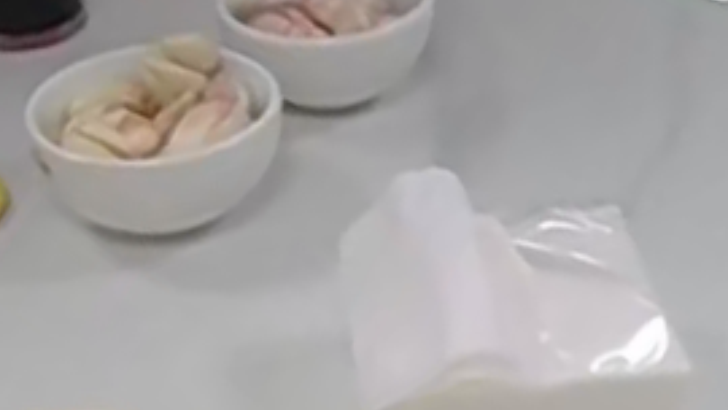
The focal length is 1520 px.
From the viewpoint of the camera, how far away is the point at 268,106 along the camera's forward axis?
0.61 metres

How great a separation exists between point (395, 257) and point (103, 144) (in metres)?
0.15

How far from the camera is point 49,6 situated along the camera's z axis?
2.504ft

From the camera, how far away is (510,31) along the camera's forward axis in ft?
2.54

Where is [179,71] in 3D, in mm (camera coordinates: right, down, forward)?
(-74, -54, 613)

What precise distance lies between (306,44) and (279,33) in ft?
0.06

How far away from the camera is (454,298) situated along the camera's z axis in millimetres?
449

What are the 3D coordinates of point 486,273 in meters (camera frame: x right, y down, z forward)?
(0.038, 0.021, 0.465)

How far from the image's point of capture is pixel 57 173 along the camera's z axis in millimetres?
583

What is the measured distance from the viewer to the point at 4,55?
29.91 inches

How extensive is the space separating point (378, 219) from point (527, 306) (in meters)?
0.07

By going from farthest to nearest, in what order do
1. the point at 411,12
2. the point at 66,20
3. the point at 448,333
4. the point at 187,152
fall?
the point at 66,20 > the point at 411,12 > the point at 187,152 > the point at 448,333

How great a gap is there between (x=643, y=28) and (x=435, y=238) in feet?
1.07

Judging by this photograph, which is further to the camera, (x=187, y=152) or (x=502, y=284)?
(x=187, y=152)

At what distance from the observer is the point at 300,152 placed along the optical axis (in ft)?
2.18

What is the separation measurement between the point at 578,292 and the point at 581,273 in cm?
1.0

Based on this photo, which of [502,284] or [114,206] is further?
[114,206]

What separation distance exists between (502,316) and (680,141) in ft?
0.74

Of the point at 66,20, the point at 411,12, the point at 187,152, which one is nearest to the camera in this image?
the point at 187,152

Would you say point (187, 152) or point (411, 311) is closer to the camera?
point (411, 311)

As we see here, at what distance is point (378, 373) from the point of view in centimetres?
45.6

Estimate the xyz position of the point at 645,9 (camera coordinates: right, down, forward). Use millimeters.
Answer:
(146, -101, 784)

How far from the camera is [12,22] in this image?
2.484 ft
